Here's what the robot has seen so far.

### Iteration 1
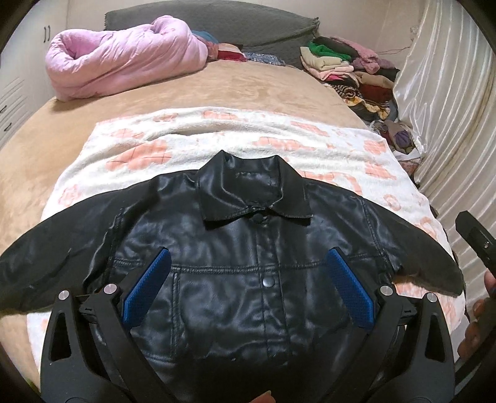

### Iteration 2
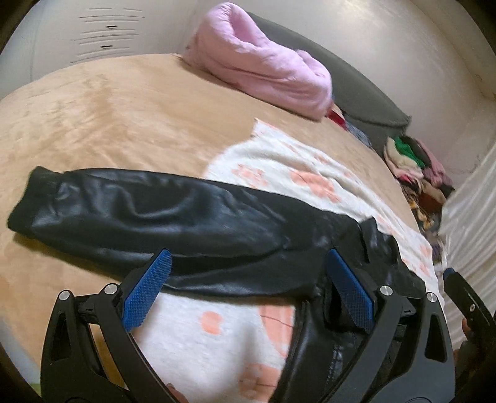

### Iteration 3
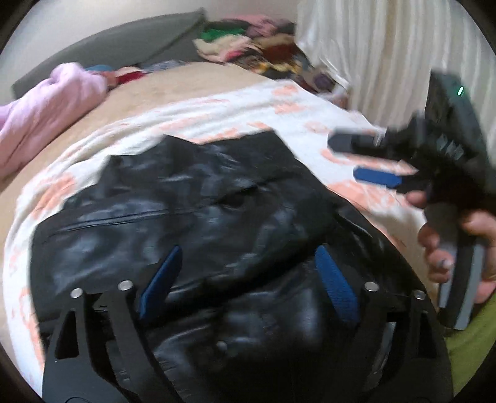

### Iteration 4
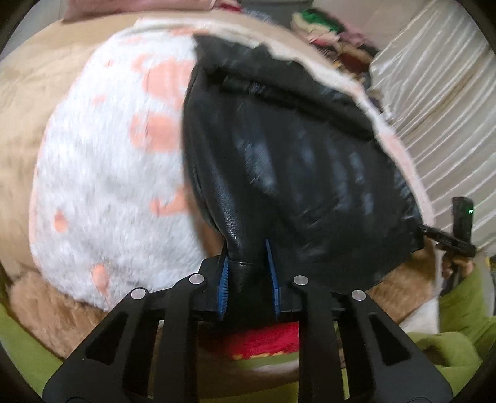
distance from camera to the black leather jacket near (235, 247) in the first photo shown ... 26 centimetres
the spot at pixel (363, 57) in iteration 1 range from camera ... 106 centimetres
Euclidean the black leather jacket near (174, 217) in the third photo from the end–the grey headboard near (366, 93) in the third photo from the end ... 213 centimetres
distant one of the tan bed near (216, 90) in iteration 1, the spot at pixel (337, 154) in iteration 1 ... the tan bed near (216, 90) in iteration 1
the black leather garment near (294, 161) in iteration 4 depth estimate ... 20 centimetres
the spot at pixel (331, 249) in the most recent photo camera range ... 17 centimetres
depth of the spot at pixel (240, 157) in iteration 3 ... 27 centimetres
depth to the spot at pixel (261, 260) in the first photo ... 25 centimetres
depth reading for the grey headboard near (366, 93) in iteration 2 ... 148 centimetres
